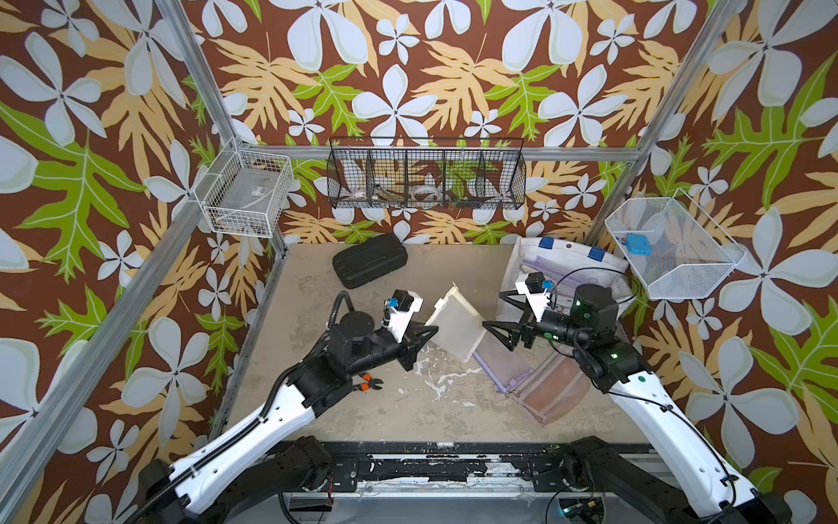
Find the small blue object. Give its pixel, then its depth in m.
(637, 244), 0.873 m
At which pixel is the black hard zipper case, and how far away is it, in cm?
(386, 251), 114.6 cm
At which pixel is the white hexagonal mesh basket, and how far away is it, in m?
(689, 257), 0.787 m
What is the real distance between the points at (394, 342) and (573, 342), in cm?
33.3
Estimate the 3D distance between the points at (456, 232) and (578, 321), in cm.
71.5
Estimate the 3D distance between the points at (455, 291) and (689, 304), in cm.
61.3
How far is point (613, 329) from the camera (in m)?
0.55
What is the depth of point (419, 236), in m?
1.25
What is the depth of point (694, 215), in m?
0.78
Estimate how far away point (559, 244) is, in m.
0.94
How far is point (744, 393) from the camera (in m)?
0.65
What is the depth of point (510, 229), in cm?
120.9
